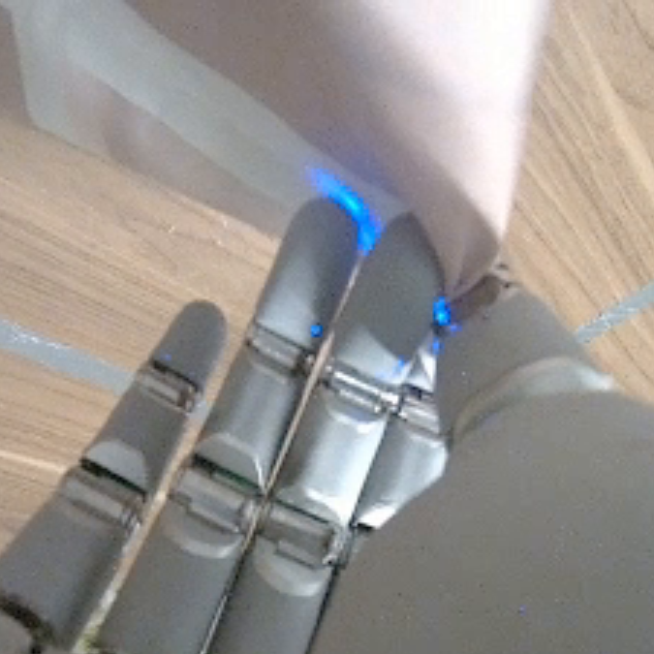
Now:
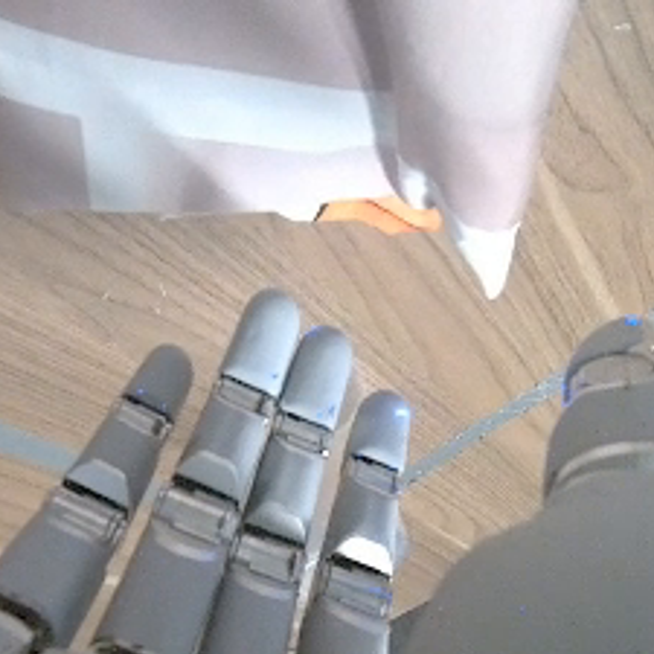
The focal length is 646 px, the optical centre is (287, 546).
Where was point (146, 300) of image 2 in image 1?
[209, 233]
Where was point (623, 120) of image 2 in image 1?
out of view
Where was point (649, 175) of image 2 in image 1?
out of view
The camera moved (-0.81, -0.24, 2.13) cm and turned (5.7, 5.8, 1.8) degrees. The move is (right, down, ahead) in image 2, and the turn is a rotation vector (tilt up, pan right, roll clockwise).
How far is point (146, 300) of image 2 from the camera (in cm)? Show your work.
Match in image 1: (209, 233)
Lens distortion: small, but non-square pixels can throw off triangulation
Depth by eye ≈ 26.6 cm
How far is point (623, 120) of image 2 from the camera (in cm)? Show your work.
Match in image 1: out of view, so can't triangulate
Depth by eye ≈ 24.8 cm
